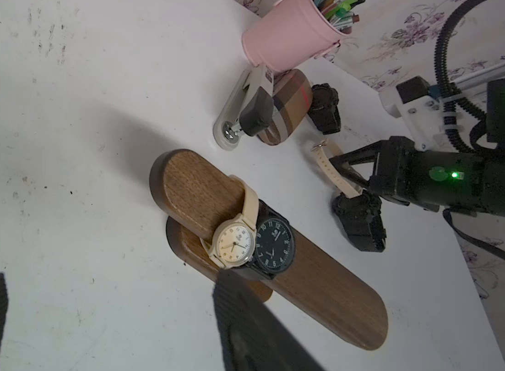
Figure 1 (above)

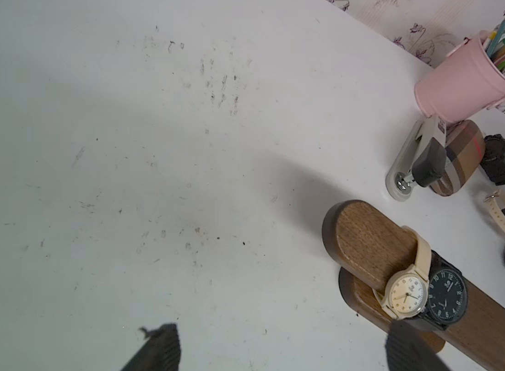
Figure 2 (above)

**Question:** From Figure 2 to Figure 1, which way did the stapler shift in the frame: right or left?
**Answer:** left

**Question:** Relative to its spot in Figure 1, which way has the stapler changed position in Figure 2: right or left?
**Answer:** right

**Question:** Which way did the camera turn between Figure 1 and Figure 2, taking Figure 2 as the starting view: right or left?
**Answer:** right

